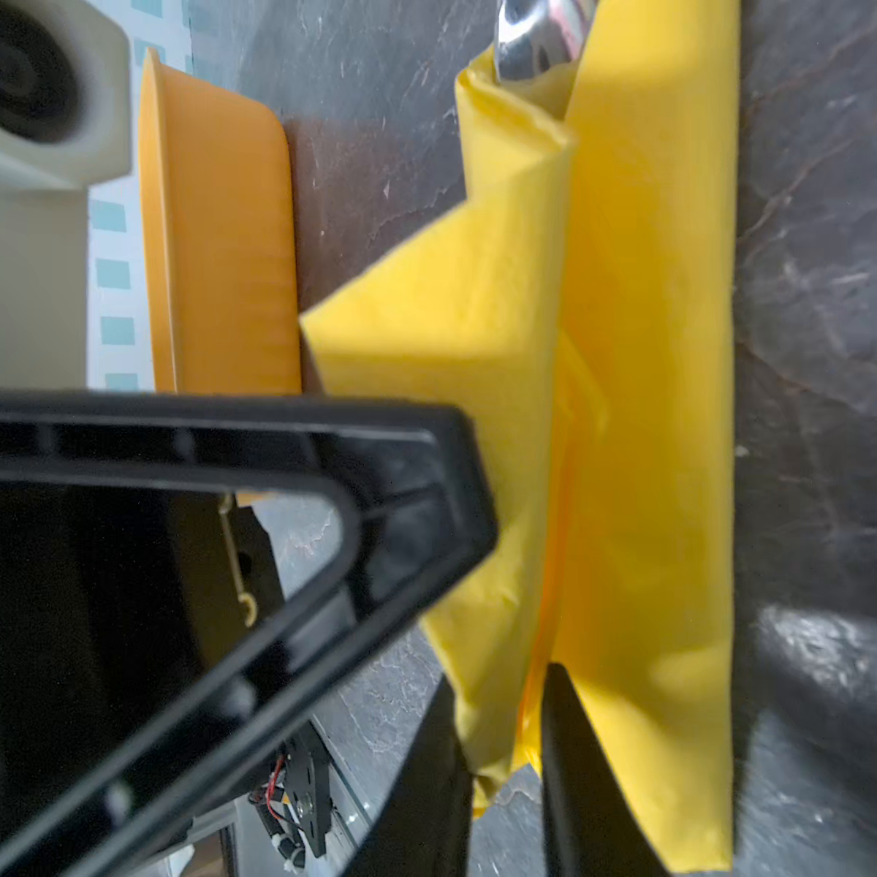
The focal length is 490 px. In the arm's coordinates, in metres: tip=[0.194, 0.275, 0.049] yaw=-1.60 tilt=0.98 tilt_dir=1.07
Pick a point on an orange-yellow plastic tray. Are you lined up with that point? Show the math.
Orange-yellow plastic tray: pixel (221, 251)
Spot straight below the gripper: (575, 664)
Gap right in the picture ≈ -0.226 m
Gap up in the picture ≈ 0.121 m
Picture right, in the arm's axes = (cos(yaw), sin(yaw)) = (cos(-1.60), sin(-1.60)) = (-0.029, -1.000)
Picture up, in the arm's axes = (-sin(yaw), cos(yaw)) = (1.000, -0.029)
Move = gap right × picture right + gap up × picture up = -0.226 × (-0.029, -1.000) + 0.121 × (1.000, -0.029) = (0.128, 0.222) m
Target = tip + move = (0.194, 0.275) + (0.128, 0.222) = (0.322, 0.497) m
Distance to move = √(0.128² + 0.222²) = 0.256 m
Lined up (within 0.02 m)? 0.256 ≥ 0.02, so no
